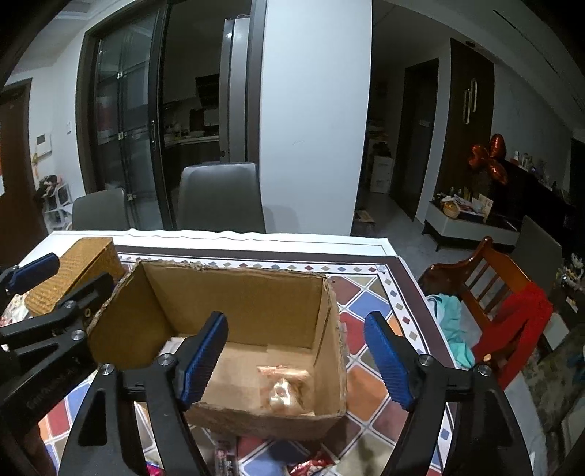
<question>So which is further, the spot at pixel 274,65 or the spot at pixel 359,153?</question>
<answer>The spot at pixel 359,153</answer>
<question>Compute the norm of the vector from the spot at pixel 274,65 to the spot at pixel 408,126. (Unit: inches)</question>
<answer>About 99.4 in</answer>
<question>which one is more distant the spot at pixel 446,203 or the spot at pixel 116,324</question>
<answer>The spot at pixel 446,203</answer>
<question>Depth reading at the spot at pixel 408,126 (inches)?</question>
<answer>About 101.0 in</answer>
